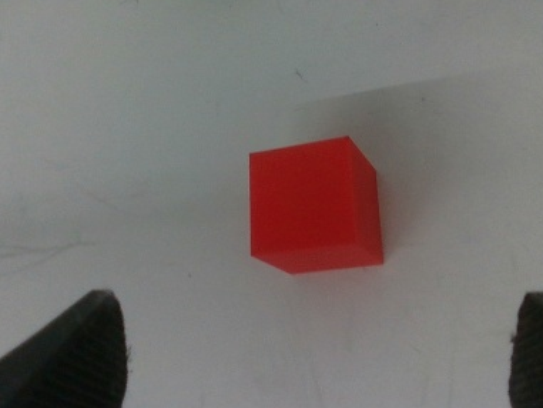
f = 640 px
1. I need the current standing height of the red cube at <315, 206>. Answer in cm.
It's 6.2 centimeters tall.
